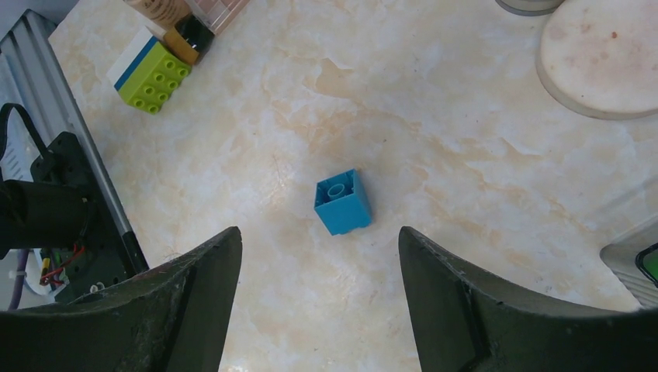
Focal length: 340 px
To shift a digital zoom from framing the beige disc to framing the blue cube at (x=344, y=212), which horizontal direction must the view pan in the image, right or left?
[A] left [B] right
[A]
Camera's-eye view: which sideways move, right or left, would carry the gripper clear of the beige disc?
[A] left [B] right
[A]
